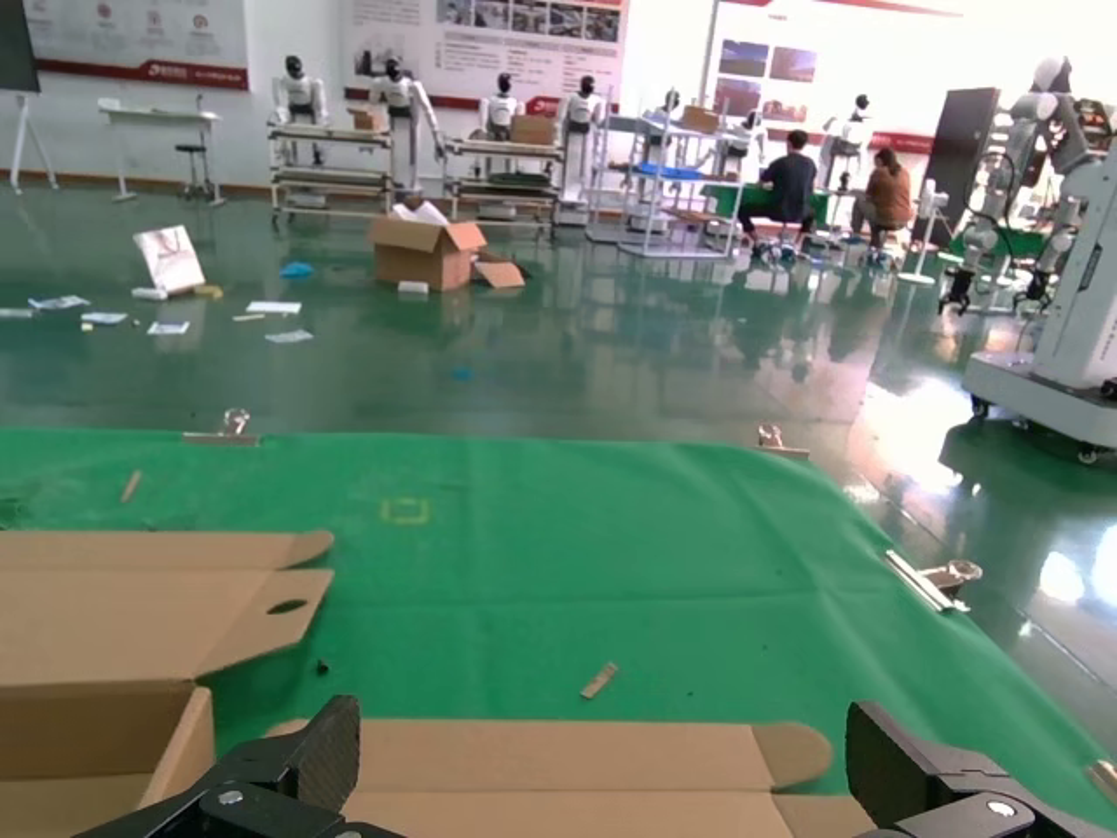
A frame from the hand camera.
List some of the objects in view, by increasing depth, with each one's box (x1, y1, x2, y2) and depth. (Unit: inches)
- open cardboard box: [344, 721, 874, 838]; 13.9 in
- open cardboard box: [0, 531, 333, 838]; 14.9 in
- metal binder clip: [183, 409, 260, 447]; 28.5 in
- open cardboard box: [370, 216, 485, 292]; 161.8 in
- brown cardboard scrap: [475, 262, 525, 288]; 178.2 in
- wall poster: [23, 0, 250, 91]; 216.6 in
- white desk: [98, 100, 225, 206]; 221.8 in
- humanoid robot: [272, 56, 330, 166]; 225.7 in
- wall poster: [342, 0, 628, 113]; 227.5 in
- humanoid robot: [370, 58, 445, 192]; 229.5 in
- black stool: [175, 143, 215, 201]; 232.2 in
- humanoid robot: [478, 73, 525, 141]; 235.8 in
- humanoid robot: [698, 110, 766, 180]; 236.8 in
- humanoid robot: [557, 75, 604, 225]; 237.9 in
- humanoid robot: [820, 94, 873, 190]; 241.8 in
- humanoid robot: [627, 89, 681, 232]; 249.4 in

